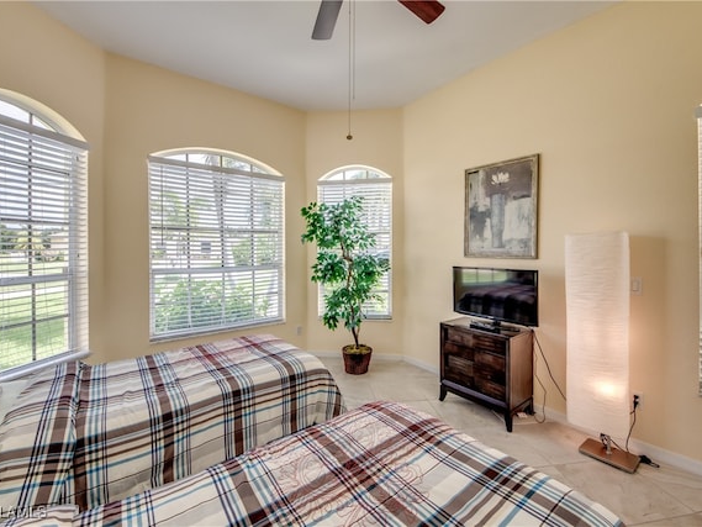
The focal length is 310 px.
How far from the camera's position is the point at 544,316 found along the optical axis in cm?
259

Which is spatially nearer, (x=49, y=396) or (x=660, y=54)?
(x=49, y=396)

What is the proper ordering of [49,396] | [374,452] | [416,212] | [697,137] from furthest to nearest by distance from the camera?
[416,212], [697,137], [49,396], [374,452]

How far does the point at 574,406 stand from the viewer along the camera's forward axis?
2.17 m

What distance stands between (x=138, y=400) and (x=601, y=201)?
10.5ft

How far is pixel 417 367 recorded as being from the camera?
374cm

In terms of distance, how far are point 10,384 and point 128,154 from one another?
6.61ft

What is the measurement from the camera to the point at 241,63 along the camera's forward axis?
2963 mm

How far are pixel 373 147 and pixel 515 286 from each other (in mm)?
2347

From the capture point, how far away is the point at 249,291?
372cm

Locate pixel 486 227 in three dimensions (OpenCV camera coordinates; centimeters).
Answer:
(130, -34, 297)

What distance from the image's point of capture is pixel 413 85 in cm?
333

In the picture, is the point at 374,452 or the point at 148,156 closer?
the point at 374,452

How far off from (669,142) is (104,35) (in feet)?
13.8

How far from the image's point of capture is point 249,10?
2299 mm

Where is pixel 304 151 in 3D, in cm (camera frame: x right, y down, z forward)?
(-59, -142, 399)

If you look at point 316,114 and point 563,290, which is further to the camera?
point 316,114

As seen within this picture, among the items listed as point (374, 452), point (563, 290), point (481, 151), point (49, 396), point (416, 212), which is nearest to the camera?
point (374, 452)

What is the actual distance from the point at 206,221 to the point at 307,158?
4.79 ft

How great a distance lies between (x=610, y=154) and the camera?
2228 millimetres

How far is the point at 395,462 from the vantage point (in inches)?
44.2

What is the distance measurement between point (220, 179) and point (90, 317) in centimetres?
176

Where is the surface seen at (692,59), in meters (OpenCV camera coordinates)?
(2.10, -1.25, 1.89)
